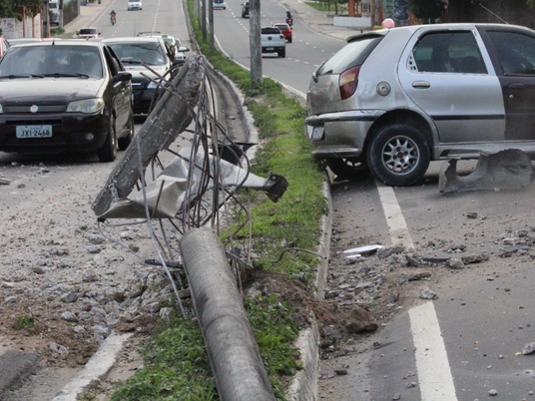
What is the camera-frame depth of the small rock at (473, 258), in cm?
746.3
